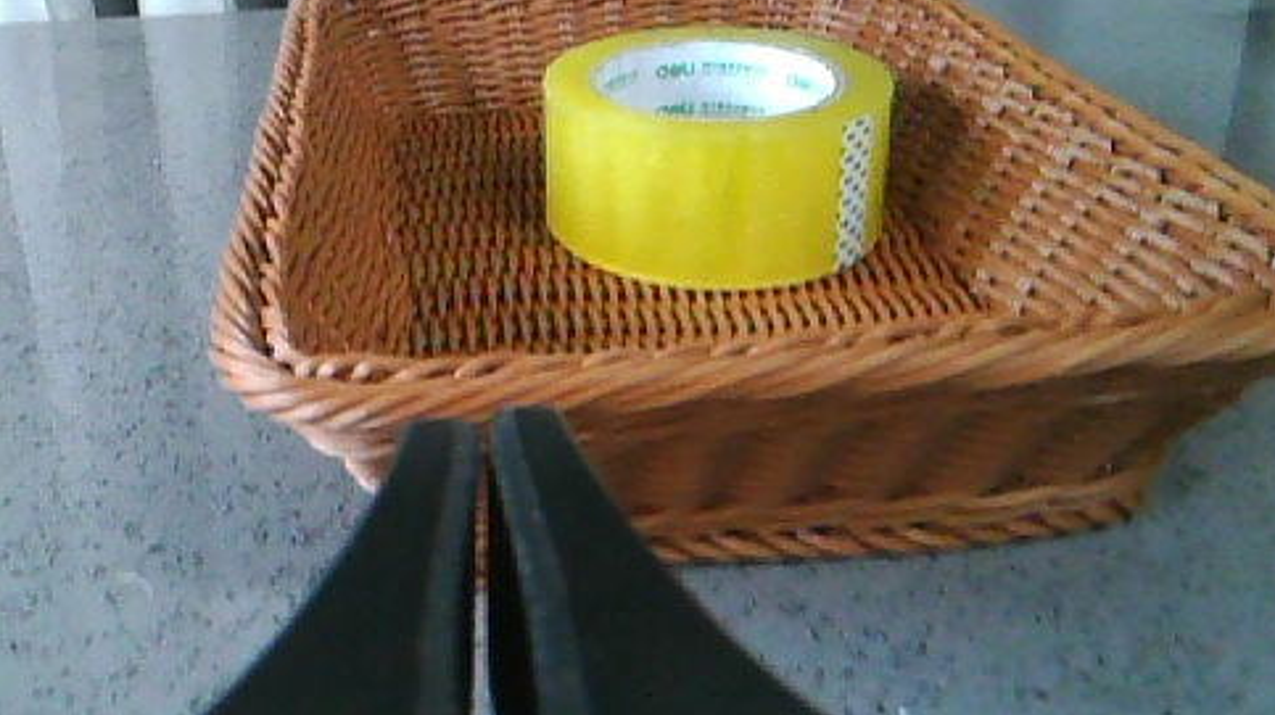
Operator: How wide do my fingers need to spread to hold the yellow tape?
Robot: Approximately 10cm.
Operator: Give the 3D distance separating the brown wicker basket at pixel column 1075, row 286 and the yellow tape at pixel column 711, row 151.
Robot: Approximately 10cm.
